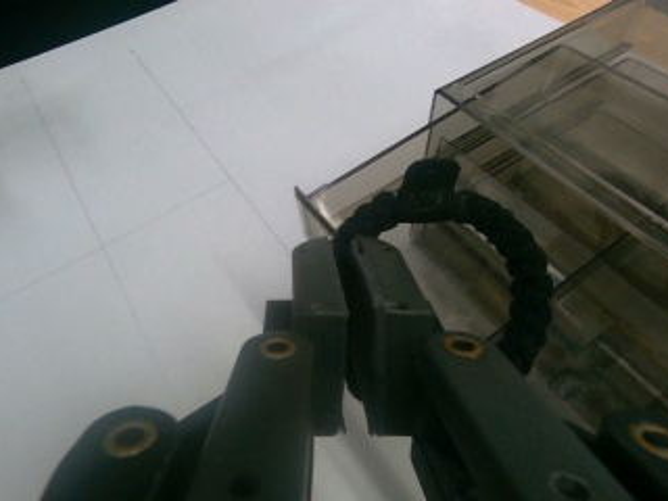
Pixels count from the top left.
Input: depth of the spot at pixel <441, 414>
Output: The depth is 0.066 m.
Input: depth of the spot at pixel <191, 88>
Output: The depth is 0.351 m.
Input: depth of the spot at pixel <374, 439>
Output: The depth is 0.204 m.
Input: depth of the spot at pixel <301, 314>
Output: The depth is 0.080 m.
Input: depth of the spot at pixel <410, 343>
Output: The depth is 0.079 m.
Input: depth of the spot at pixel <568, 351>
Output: The depth is 0.192 m.
